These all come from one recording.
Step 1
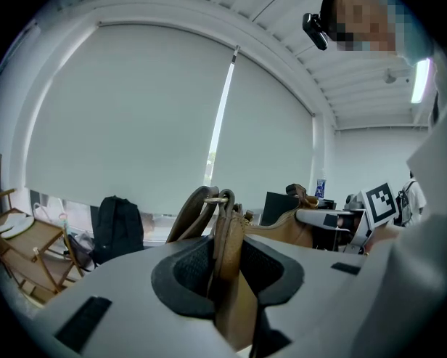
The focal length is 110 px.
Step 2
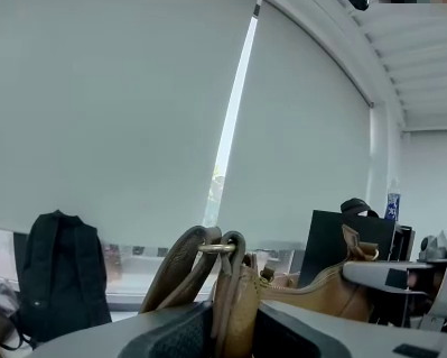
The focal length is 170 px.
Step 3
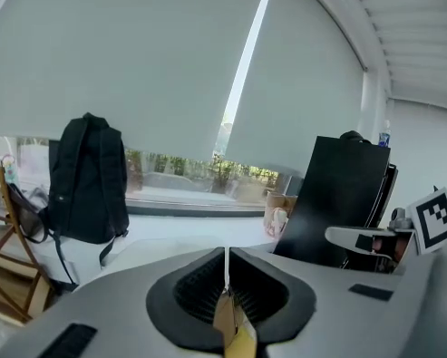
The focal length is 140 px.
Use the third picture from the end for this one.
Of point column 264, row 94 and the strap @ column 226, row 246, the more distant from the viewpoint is point column 264, row 94.
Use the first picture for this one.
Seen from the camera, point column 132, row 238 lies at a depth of 51.6 centimeters.
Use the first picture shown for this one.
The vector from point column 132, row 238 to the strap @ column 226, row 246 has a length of 77.9 centimeters.
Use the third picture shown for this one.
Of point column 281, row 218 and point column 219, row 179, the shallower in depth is point column 281, row 218.
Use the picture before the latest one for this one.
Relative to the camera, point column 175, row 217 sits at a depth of 71.4 centimeters.
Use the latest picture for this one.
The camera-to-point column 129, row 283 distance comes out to 5.0 centimeters.
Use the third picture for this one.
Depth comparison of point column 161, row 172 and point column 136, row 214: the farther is point column 161, row 172.
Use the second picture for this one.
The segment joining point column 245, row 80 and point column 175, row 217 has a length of 78.9 centimeters.
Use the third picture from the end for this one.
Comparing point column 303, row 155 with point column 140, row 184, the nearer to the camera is point column 140, row 184.
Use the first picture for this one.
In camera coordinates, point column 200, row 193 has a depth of 10.4 centimeters.
